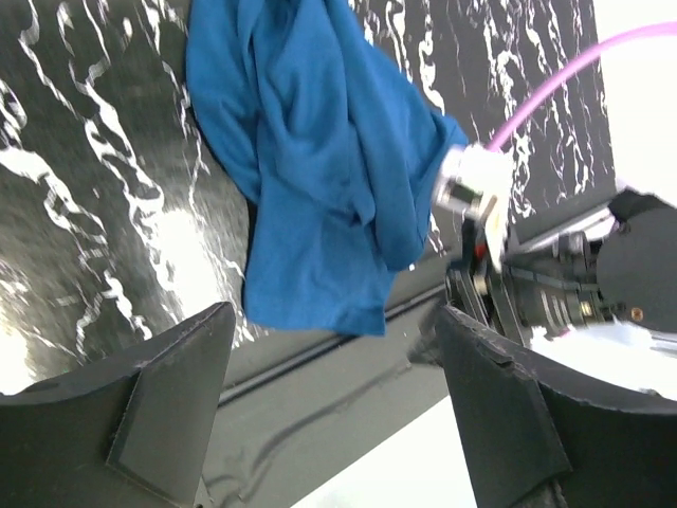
For the surface at (114, 395) versus the surface at (574, 341), the deeper object is the surface at (574, 341).
Ranking the surface at (494, 425) and the surface at (481, 312) by depth, the farther comes out as the surface at (481, 312).
The surface at (200, 274) lies at roughly 330 millimetres from the camera.
Seen from the camera, the surface at (232, 78) lies at a depth of 316 millimetres.
